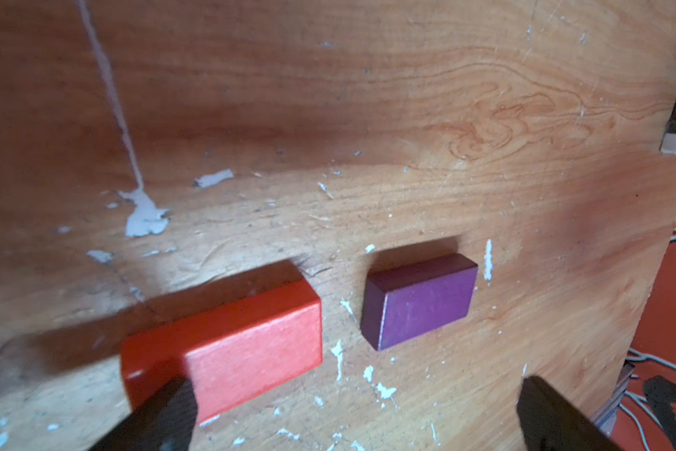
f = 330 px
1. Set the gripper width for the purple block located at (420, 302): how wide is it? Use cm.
3.2
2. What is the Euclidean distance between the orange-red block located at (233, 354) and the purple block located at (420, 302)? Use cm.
8.1
